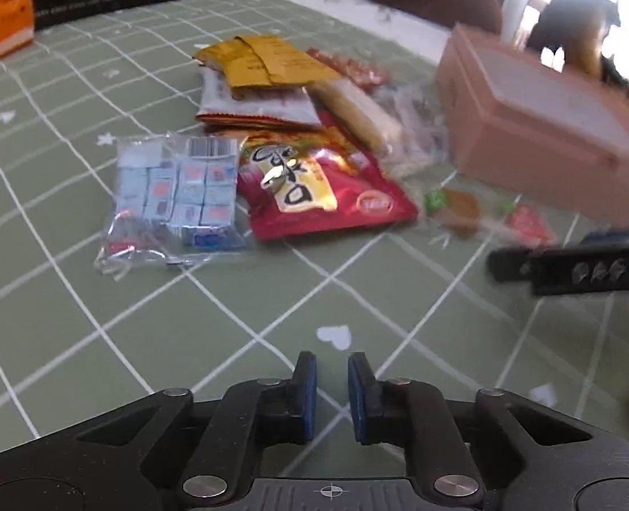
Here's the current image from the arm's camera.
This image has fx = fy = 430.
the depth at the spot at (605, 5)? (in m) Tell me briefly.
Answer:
Looking through the camera, the spot at (605, 5) is about 1.382 m away.
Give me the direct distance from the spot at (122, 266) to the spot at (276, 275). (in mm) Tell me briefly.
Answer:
As the crow flies, the spot at (122, 266) to the spot at (276, 275) is 76 mm.
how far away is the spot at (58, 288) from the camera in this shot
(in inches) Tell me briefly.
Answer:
From the lens, the spot at (58, 288) is about 6.9 in away.
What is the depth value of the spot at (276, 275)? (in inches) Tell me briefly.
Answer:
The spot at (276, 275) lies at roughly 8.1 in from the camera.
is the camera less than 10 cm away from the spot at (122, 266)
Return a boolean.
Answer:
false
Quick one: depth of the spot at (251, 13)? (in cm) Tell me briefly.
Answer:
The camera is separated from the spot at (251, 13) by 46.4 cm.
